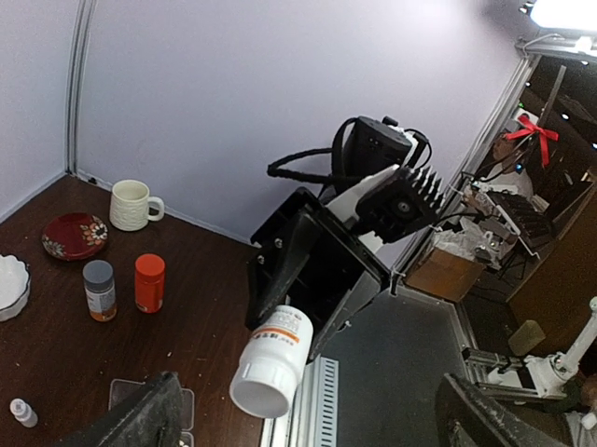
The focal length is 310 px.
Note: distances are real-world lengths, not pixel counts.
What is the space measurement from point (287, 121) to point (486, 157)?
18.63 inches

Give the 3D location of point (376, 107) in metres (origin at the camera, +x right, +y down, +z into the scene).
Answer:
(0.152, -0.276, 0.643)

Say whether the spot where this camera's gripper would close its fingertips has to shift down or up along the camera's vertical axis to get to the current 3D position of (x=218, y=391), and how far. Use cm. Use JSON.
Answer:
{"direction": "down", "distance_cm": 21.0}

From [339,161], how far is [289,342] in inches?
7.02

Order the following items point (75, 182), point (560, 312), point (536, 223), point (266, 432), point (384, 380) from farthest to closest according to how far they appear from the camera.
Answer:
point (560, 312) → point (75, 182) → point (536, 223) → point (384, 380) → point (266, 432)

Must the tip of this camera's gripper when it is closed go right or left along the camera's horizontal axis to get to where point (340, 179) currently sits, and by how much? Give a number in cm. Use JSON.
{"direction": "right", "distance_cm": 2.9}

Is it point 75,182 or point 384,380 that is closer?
point 384,380

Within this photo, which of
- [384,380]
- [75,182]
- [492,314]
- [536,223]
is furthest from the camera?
[492,314]

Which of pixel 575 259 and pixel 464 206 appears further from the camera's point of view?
pixel 575 259

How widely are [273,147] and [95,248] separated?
0.46 meters

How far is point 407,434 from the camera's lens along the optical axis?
19.74 inches

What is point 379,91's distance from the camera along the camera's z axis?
0.62 m

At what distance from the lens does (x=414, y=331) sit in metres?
0.75

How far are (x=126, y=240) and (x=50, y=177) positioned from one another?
36.4 centimetres

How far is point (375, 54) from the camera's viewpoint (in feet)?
1.91

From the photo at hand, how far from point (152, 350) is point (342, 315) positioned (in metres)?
0.43

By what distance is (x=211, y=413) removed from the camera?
1.389 ft

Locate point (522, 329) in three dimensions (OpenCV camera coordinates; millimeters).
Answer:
(1820, 814, 2141)

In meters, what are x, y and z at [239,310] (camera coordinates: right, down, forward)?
(-0.138, 0.158, 0.614)

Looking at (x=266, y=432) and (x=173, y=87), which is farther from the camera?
(x=173, y=87)

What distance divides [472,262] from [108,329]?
2.999 ft

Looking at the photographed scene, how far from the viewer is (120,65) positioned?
0.62 metres

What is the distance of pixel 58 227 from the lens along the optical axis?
1.812 feet

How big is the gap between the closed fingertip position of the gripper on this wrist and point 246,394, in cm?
4.7

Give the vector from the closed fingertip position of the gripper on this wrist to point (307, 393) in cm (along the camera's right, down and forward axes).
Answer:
(-0.1, 23.6, 42.3)

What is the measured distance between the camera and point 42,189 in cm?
62.8

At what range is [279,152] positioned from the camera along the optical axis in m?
0.72
